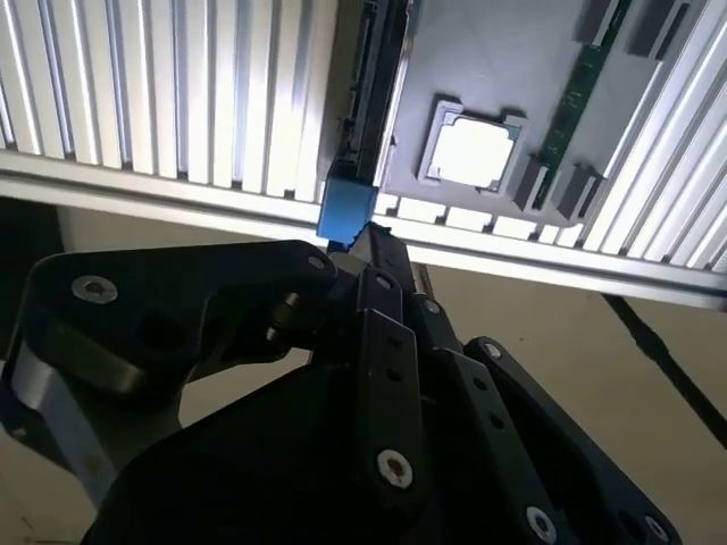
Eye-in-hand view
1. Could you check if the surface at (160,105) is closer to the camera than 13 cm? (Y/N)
N.
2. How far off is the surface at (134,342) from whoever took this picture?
6.8 cm.
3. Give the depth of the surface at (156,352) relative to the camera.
6.8 cm.
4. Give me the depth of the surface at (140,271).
8.1 cm.
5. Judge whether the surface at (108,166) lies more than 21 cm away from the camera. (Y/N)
Y.
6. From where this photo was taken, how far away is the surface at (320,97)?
30.5 cm.
